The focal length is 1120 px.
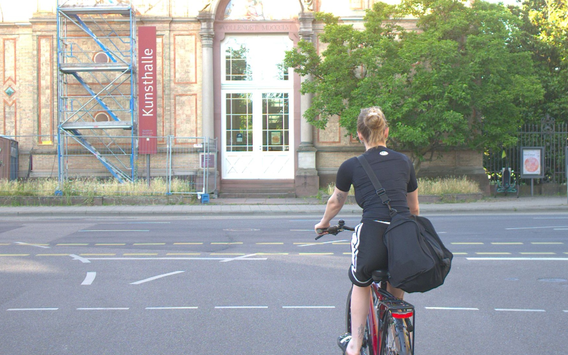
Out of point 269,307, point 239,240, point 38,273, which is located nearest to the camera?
point 269,307

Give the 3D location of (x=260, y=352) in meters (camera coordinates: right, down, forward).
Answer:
(-0.18, 1.37, 8.87)

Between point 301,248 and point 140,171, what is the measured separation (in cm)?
2215

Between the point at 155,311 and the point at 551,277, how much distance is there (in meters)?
5.92

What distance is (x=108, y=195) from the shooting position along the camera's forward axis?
36406mm

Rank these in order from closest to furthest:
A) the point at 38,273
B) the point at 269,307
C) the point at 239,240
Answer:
1. the point at 269,307
2. the point at 38,273
3. the point at 239,240

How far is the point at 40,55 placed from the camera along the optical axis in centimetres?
4157

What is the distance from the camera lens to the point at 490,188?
133 feet

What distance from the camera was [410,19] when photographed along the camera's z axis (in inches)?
1603

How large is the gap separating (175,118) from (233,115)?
2.13 meters

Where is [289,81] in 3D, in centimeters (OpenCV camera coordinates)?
(20, -348, 4112)

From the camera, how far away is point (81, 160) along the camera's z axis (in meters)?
40.8

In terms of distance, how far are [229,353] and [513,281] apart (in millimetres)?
6546

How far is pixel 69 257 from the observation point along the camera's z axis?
57.8ft

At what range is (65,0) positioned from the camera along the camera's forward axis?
134 feet

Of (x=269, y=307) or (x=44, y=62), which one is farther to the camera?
(x=44, y=62)

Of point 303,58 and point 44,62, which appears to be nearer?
point 303,58

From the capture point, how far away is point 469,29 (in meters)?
38.4

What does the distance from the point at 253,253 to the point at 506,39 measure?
23.3 meters

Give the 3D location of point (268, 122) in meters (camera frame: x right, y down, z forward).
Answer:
(-0.57, -1.98, 41.16)

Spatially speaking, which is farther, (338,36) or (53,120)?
(53,120)

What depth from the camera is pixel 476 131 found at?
38.8 m

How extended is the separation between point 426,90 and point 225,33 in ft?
27.7
